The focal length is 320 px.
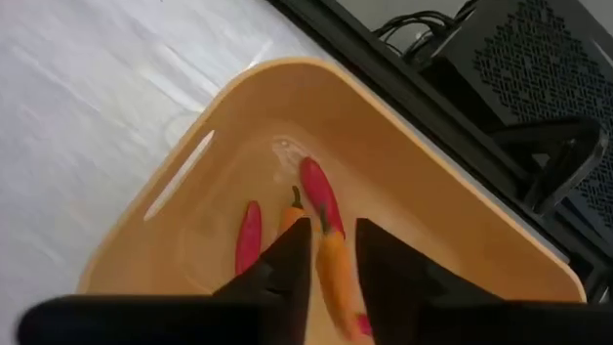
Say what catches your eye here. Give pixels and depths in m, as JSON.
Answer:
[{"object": "yellow-orange basket", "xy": [451, 232], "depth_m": 0.195}, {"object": "orange pepper", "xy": [334, 276], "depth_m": 0.201}]

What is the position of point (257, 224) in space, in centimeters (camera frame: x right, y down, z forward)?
(-3.0, 3.2, 19.5)

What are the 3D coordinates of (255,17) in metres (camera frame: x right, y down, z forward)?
(-0.032, -0.096, 0.197)

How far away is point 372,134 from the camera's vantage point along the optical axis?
0.150 m

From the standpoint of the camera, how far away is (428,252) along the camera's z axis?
0.710 ft

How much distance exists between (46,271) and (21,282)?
0.014 m

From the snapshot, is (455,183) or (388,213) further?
(388,213)

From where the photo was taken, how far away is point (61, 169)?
18.0 cm

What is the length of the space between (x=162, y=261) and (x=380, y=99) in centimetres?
16.7

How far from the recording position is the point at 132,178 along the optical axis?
187 mm

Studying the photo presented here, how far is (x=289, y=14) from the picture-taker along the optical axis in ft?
0.649

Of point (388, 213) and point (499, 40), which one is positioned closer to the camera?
point (388, 213)

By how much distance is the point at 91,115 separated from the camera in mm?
182

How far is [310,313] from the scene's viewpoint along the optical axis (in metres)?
0.205

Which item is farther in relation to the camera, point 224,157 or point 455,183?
point 224,157

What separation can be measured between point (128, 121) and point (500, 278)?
24.0cm

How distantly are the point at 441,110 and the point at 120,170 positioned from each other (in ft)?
0.672

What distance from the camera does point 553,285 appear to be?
16.0cm
